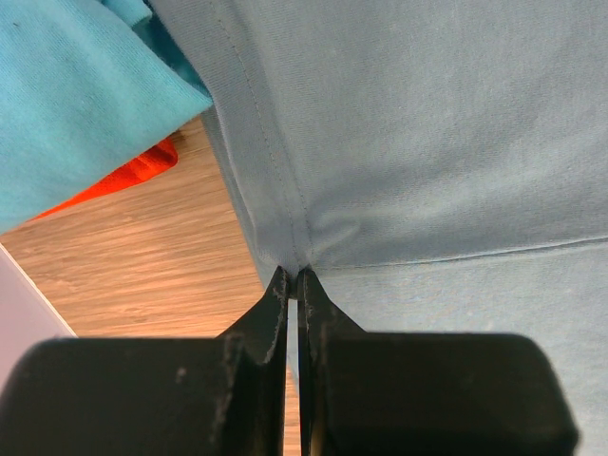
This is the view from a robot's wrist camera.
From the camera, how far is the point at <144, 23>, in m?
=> about 0.103 meters
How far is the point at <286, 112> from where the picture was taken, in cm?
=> about 13.5 centimeters
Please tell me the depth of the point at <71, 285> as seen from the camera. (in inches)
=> about 8.4 inches
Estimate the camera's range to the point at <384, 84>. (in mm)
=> about 124 millimeters
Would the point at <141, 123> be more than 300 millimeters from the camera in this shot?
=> no
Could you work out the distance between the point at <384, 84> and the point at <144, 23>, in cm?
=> about 7.5 centimeters
